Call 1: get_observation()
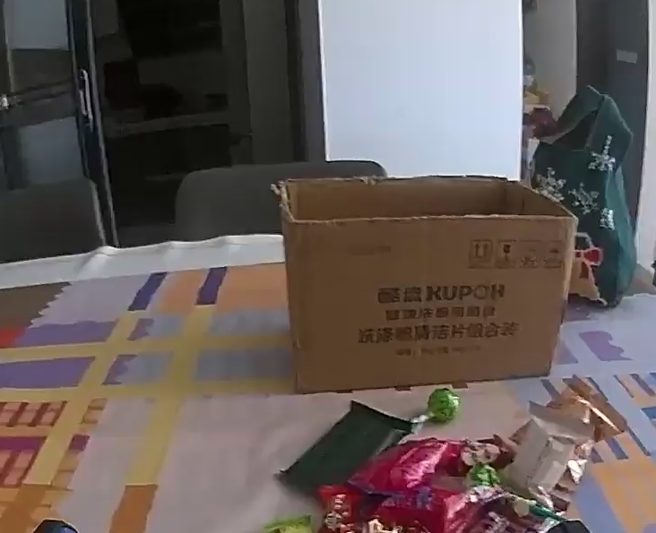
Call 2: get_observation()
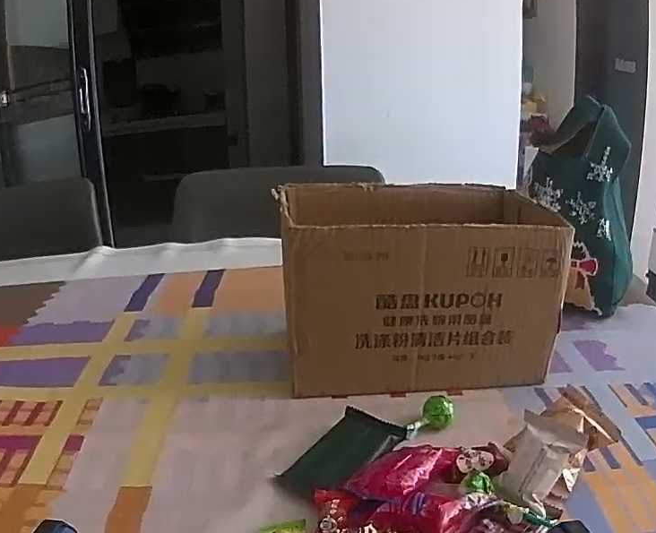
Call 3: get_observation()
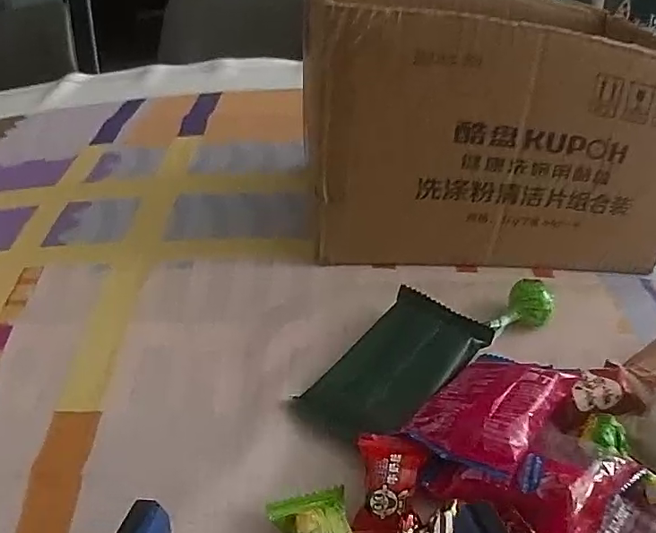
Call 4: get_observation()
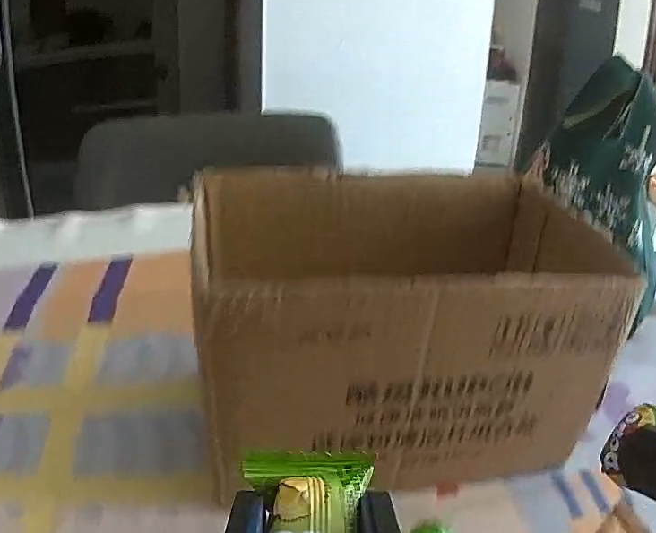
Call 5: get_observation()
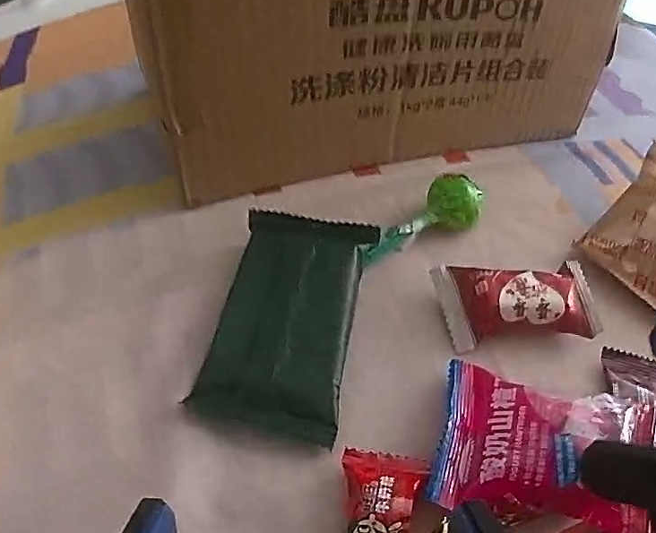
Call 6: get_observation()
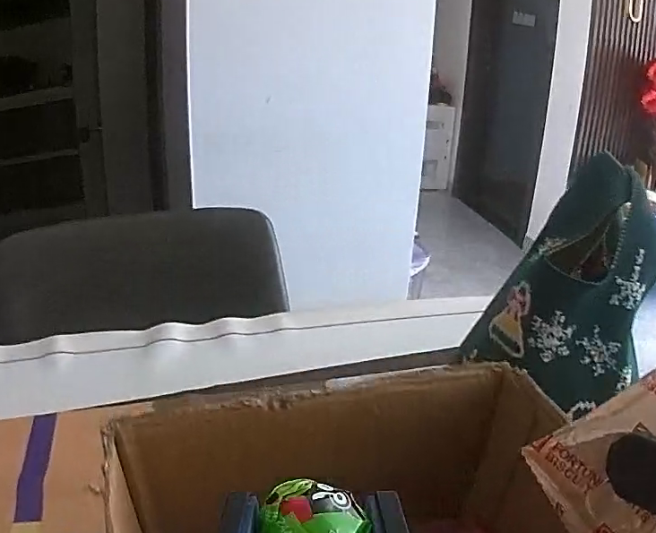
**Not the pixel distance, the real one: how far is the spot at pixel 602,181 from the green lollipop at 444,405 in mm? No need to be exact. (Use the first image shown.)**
352

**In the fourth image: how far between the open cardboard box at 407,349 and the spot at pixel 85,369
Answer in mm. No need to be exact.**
276

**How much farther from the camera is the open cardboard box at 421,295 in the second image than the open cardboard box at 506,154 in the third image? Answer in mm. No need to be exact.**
146

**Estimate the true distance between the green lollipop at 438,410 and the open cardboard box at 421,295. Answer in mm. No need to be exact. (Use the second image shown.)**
88

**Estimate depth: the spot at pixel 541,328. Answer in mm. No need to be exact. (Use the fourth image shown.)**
256

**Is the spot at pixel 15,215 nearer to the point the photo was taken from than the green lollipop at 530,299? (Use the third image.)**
No.

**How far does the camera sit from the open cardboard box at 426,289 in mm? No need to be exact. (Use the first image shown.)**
418

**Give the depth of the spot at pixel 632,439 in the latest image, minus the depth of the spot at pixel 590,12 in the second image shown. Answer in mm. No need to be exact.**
-3055

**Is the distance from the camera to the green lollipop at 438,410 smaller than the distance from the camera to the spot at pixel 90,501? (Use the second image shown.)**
No.

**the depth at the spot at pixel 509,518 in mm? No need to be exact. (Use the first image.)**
294

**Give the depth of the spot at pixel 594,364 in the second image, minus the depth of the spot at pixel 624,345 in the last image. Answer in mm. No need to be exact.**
129

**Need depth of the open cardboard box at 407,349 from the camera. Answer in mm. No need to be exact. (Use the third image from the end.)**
248

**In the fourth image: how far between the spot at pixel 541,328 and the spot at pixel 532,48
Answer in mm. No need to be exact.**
3578

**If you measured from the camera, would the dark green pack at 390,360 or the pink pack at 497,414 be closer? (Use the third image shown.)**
pink pack

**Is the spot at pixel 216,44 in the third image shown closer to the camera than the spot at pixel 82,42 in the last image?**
Yes.

